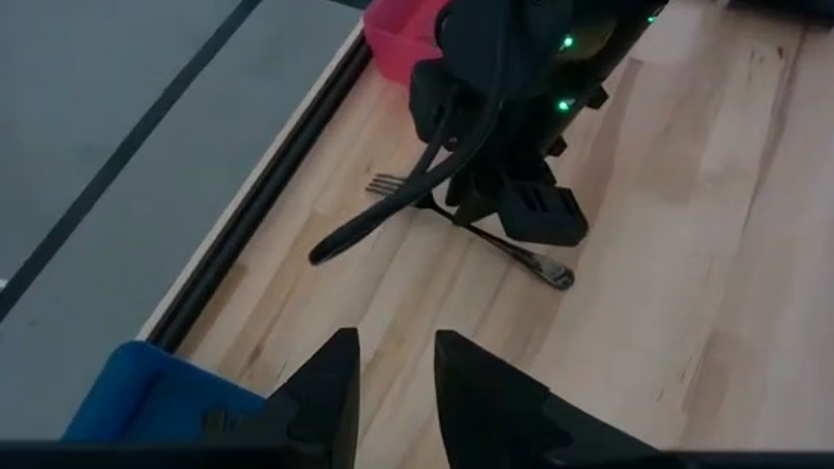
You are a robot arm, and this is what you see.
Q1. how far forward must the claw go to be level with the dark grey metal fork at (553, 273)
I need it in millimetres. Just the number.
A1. 293

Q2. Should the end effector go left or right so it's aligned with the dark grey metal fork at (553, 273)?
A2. right

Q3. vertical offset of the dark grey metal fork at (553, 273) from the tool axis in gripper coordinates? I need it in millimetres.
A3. down by 88

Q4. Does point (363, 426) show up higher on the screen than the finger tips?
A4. no

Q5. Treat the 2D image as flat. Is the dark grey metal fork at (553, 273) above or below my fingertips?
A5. above

